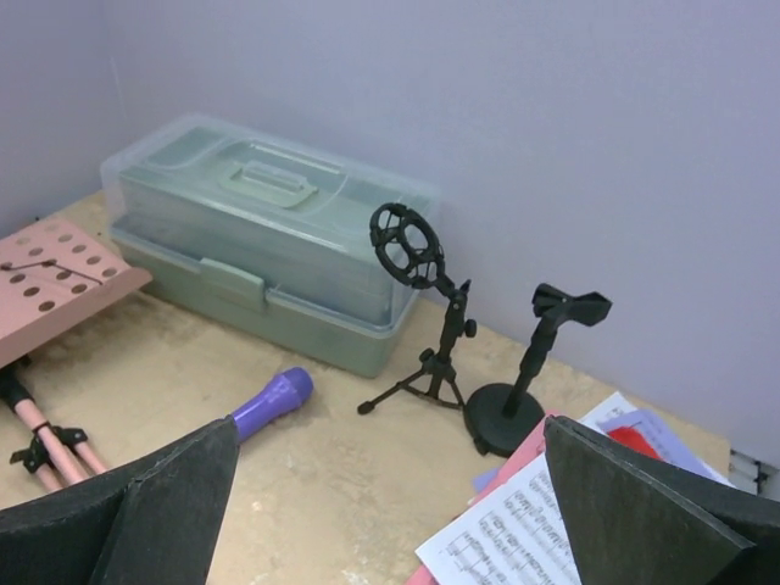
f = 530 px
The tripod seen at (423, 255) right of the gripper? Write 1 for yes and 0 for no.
1
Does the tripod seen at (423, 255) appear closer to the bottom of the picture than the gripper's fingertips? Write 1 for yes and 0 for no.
0.
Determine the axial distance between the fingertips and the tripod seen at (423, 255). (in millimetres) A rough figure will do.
350mm more.
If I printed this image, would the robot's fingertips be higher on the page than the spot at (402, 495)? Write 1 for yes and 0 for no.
1.
